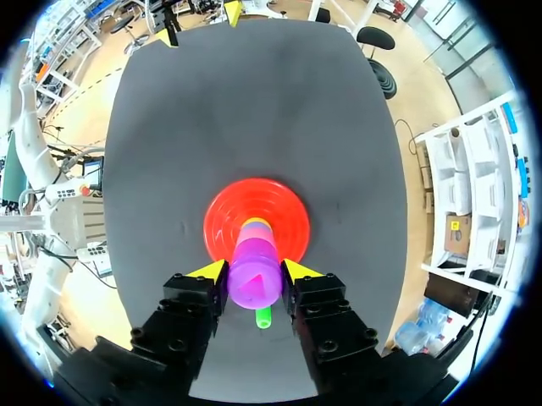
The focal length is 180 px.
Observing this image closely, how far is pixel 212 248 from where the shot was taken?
10.44 inches

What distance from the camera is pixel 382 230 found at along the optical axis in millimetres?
284

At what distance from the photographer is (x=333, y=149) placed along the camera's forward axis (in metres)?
0.291

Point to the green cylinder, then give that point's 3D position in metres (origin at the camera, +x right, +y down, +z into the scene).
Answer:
(263, 318), at (0.004, 0.193, 0.239)

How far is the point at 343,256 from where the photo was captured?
28.5 centimetres

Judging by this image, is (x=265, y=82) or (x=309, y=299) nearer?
(x=309, y=299)

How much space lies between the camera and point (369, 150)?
28.9 cm

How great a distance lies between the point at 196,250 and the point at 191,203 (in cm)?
8.3

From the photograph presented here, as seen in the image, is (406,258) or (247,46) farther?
(247,46)

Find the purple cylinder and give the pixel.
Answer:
(253, 279)

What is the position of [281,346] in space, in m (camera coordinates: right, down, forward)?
(0.043, 0.313, 0.278)

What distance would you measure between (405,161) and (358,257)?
1242mm

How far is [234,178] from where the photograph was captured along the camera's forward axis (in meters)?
0.293

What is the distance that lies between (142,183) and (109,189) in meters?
0.110

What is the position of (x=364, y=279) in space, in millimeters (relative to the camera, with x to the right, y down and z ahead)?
(203, 161, 282)

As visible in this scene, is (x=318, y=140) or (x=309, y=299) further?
(x=318, y=140)

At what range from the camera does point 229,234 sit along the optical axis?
0.873 ft

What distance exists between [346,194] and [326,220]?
2.29 inches

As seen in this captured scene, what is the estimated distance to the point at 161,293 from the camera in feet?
0.942
